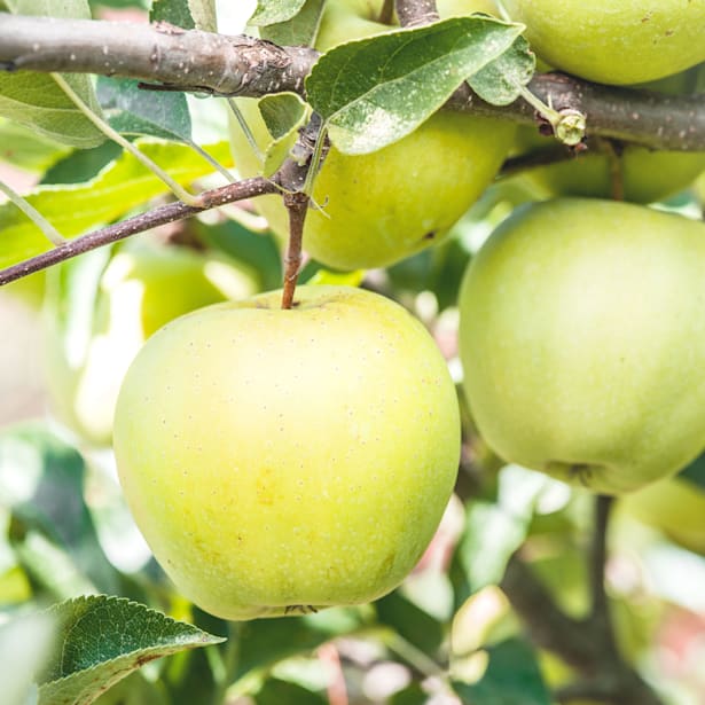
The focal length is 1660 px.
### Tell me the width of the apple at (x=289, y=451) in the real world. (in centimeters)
I'd say 7.8 centimeters.

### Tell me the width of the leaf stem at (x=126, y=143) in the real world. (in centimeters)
I'd say 0.2 centimeters.

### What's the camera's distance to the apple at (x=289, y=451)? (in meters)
Depth: 0.369 meters.

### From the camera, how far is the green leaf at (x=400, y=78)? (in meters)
Close to 0.360 meters.

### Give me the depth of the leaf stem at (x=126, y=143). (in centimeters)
36.8 centimeters, roughly.

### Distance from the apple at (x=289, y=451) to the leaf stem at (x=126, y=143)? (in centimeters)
I'd say 7.7 centimeters.

